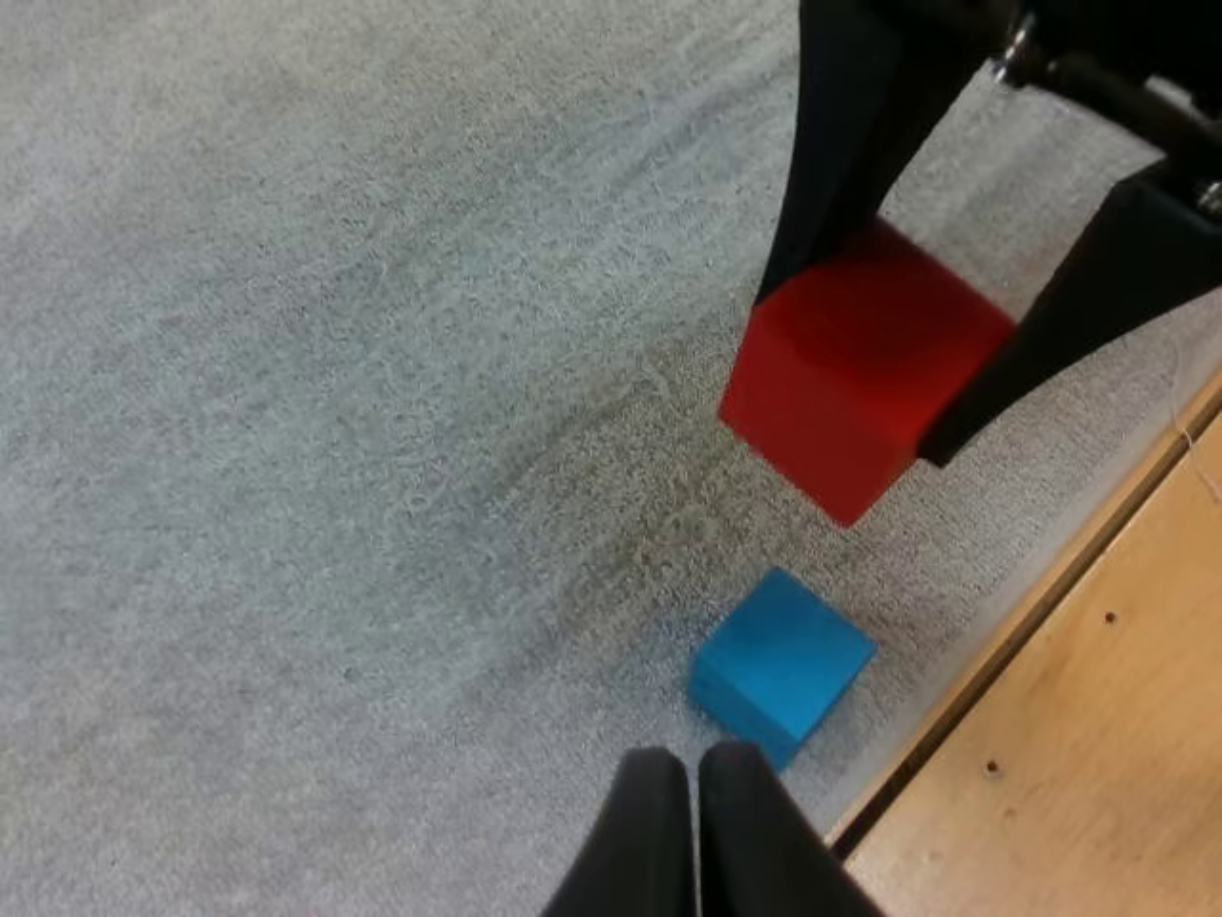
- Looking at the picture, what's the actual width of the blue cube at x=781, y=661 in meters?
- 0.040 metres
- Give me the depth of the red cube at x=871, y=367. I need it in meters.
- 0.224 metres
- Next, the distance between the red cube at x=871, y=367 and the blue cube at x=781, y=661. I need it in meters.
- 0.137 metres
